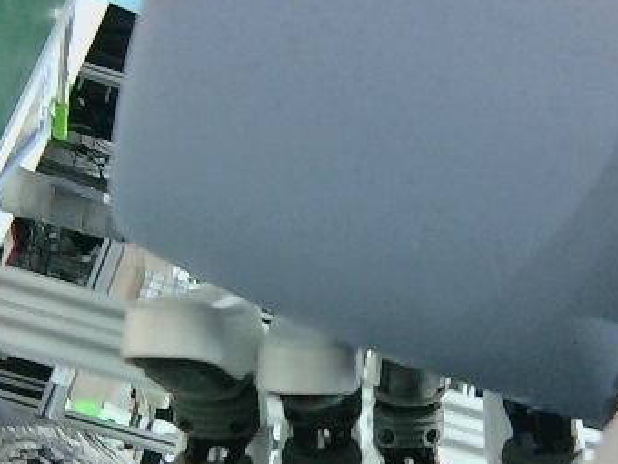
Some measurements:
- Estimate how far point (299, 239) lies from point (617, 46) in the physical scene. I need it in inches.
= 2
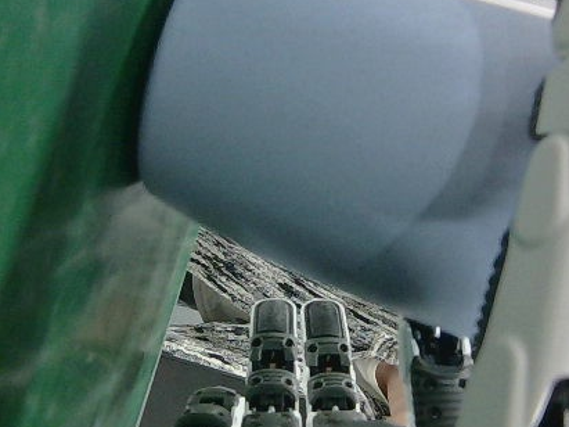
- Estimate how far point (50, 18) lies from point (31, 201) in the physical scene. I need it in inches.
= 1
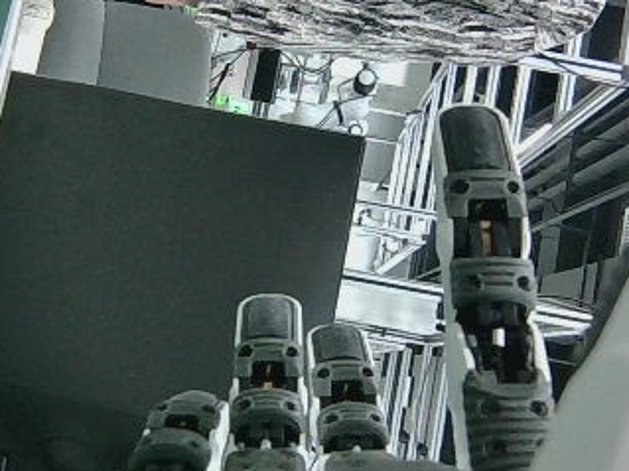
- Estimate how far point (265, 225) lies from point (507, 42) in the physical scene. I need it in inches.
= 31
